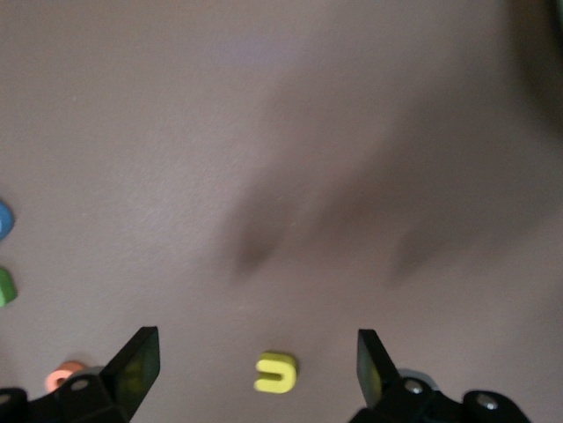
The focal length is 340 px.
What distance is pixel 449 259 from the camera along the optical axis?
0.642 ft

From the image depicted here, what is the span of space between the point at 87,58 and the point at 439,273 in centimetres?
23.1

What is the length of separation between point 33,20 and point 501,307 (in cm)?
30.8

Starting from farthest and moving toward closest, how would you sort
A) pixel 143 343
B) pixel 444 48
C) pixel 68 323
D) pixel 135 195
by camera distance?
pixel 68 323
pixel 135 195
pixel 444 48
pixel 143 343

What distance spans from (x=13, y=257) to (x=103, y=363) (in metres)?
0.09

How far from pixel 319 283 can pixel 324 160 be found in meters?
0.07

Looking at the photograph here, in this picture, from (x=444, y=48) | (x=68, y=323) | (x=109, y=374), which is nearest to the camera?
(x=109, y=374)

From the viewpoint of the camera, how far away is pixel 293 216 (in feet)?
0.64

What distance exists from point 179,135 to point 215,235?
60 millimetres

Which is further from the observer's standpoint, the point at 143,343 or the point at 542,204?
the point at 542,204

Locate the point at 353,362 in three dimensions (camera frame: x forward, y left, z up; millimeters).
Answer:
(215, -44, -95)

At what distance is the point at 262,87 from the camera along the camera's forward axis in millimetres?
181

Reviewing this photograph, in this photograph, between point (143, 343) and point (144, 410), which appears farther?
point (144, 410)

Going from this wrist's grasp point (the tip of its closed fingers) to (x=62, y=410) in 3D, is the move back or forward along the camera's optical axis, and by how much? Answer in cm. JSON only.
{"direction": "back", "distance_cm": 6.8}

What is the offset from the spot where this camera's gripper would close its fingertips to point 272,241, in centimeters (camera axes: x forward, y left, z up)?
(3.6, -0.4, 4.3)

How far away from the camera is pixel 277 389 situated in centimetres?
21.4

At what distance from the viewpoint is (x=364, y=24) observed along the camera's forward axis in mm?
171

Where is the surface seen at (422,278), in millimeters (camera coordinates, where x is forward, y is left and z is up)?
(199, -82, -39)

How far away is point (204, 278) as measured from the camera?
20.8 centimetres

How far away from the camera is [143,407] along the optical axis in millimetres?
234

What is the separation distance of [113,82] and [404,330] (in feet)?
0.72

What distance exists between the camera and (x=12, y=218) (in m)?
0.21

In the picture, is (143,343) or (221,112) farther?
(221,112)

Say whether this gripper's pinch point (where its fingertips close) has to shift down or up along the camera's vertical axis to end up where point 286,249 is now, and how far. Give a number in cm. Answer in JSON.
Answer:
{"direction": "up", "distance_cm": 3.8}

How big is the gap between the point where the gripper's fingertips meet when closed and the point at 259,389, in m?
0.07

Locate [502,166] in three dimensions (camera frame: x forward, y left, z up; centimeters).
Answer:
(18.2, -11.8, 2.5)

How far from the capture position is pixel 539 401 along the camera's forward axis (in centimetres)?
21.3
